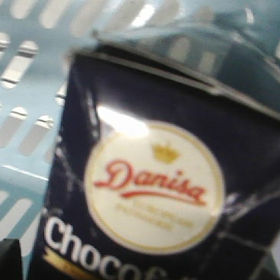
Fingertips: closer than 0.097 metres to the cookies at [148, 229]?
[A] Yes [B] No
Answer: A
